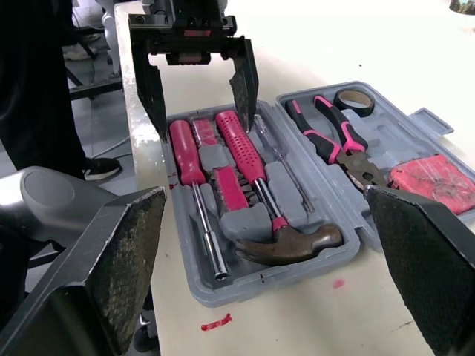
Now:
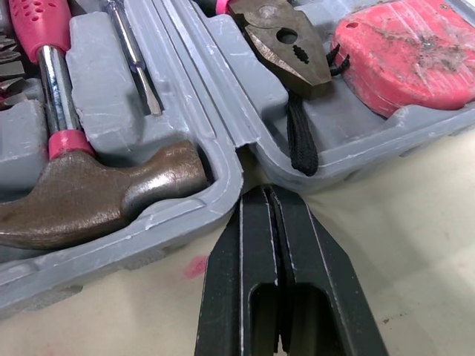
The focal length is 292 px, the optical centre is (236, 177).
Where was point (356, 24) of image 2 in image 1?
[401, 171]
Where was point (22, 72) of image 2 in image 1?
[251, 189]
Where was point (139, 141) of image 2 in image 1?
[307, 223]
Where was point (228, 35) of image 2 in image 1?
[341, 176]
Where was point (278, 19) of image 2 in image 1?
[362, 167]
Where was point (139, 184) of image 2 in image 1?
[316, 240]
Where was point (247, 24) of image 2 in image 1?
[347, 169]
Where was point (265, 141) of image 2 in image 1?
[366, 226]
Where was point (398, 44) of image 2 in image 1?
[423, 182]
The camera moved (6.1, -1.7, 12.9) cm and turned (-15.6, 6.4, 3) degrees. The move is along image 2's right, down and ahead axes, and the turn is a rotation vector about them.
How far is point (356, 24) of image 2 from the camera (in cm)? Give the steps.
Same point in image 1: (401, 171)
Lens distortion: small
With the camera's turn undone = (401, 171) rotated by (15.6, -6.4, -3) degrees = (364, 84)
Parallax in y = 84 − 24 = 60 px
Pixels from centre = 84 − 177 = -93 px
Depth = (focal length × move down − pixels from centre × move ahead) / parallax = (292 × (-1.7) − (-93) × 12.9) / 60 = (-496.4 − (-1199.7)) / 60 = 703.3 / 60 = 11.7 cm
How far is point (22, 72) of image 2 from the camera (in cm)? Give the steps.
Same point in image 1: (251, 189)
Lens distortion: small
With the camera's turn undone = (251, 189) rotated by (15.6, -6.4, -3) degrees = (217, 108)
Parallax in x = 217 − 22 = 195 px
Pixels from centre = 217 − 236 = -19 px
Depth = (focal length × move right − pixels from centre × move ahead) / parallax = (292 × 6.1 − (-19) × 12.9) / 195 = (1781.2 − (-245.1)) / 195 = 2026.3 / 195 = 10.4 cm
